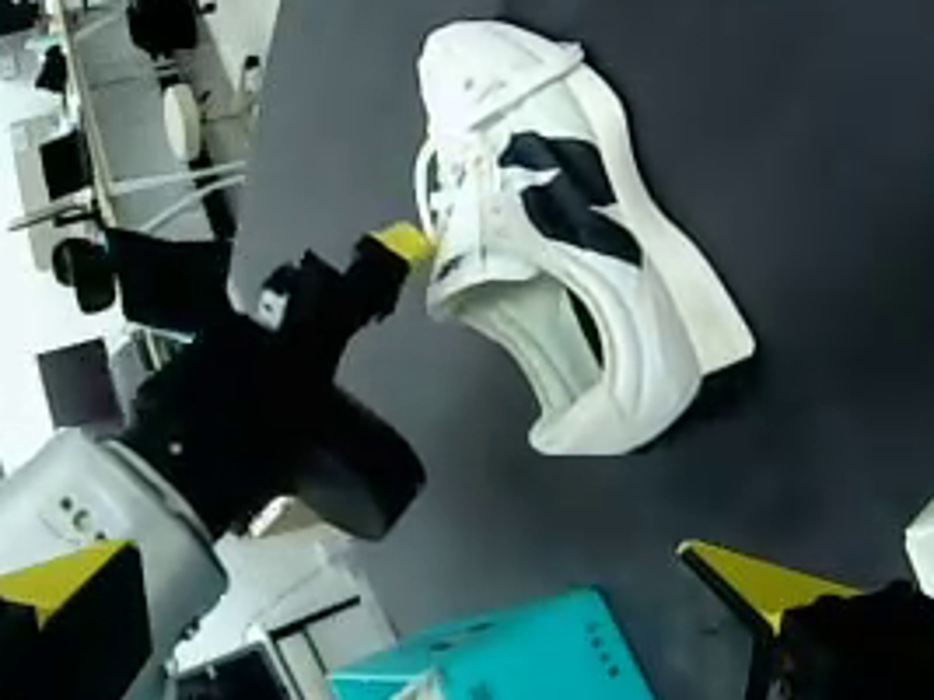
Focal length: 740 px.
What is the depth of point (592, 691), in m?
0.491
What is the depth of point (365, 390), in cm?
86.4
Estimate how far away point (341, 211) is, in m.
0.783
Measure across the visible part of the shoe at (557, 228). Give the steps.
Real span: about 13.4 cm
Edge pixels: (428, 302), (641, 180)
Apparent span = sqrt((641 - 428)^2 + (302 - 180)^2) = 245 px
